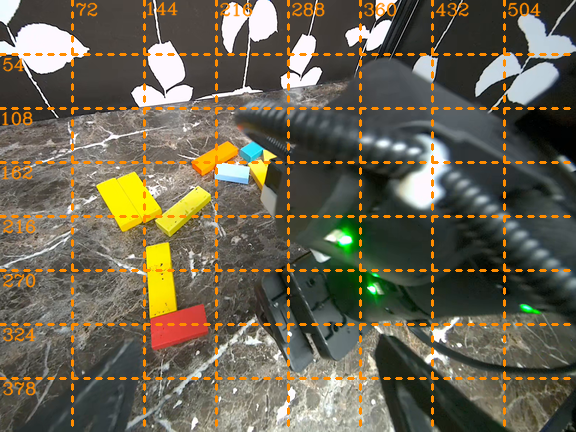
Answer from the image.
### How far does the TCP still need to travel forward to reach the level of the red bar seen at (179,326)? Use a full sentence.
The gripper's remaining advance to be level with the red bar seen at (179,326) is 0.123 m.

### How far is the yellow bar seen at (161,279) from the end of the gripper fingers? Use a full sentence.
The yellow bar seen at (161,279) is located 0.236 m from the end effector's fingertips.

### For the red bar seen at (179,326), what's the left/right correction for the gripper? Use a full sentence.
Taken left-right from the claw, the red bar seen at (179,326) is located 0.084 m left.

